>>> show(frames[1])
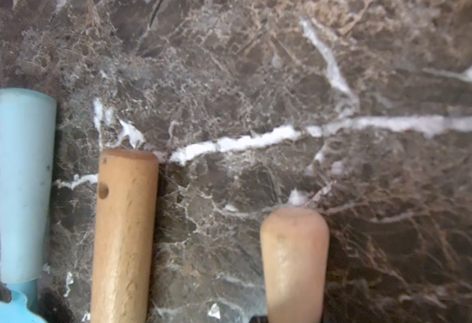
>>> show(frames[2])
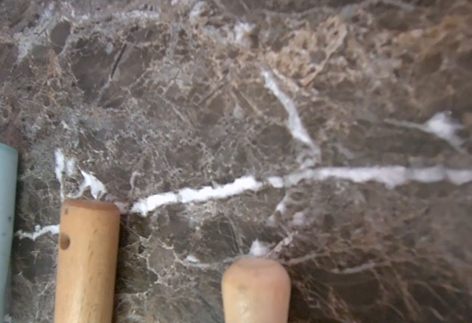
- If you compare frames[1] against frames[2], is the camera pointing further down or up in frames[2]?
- up
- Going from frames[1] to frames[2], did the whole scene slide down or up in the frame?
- down
